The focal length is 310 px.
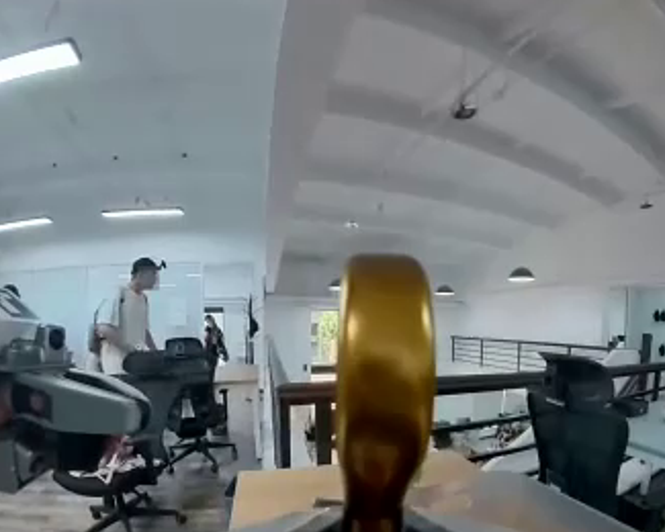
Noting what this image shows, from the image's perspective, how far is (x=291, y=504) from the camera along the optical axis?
0.65 metres

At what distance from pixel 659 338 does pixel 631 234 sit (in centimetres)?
211.0

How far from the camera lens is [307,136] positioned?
1.55 m

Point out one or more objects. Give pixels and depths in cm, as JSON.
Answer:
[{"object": "gold hook", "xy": [387, 391], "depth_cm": 7.7}]

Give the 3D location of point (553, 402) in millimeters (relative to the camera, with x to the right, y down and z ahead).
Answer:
(774, 435, 835)

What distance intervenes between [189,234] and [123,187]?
4.728ft

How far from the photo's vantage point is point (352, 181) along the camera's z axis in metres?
4.84

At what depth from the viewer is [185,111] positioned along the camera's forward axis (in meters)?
3.52

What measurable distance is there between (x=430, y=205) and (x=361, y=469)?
5.82 m

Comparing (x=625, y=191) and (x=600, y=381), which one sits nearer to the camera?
(x=600, y=381)

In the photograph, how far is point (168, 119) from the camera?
362.2cm

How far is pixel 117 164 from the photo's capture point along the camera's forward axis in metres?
4.36

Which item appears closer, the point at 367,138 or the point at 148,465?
the point at 148,465

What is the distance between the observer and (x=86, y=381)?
0.22 meters

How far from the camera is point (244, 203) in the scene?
582.5 cm

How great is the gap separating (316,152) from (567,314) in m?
5.52

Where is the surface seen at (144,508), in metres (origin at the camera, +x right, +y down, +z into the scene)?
(-1.217, 1.356, 1.361)
